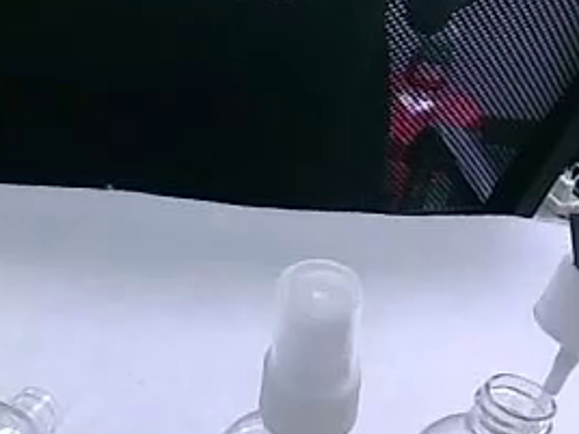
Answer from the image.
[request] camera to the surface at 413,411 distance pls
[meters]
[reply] 0.348 meters
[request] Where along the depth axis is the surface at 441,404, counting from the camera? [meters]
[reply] 0.354 meters
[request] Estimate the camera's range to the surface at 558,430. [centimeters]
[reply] 36.3 centimeters
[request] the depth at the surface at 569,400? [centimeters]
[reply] 37.5 centimeters
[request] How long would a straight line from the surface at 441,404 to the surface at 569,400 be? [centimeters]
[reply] 5.3 centimeters
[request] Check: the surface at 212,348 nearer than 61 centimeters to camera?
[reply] yes
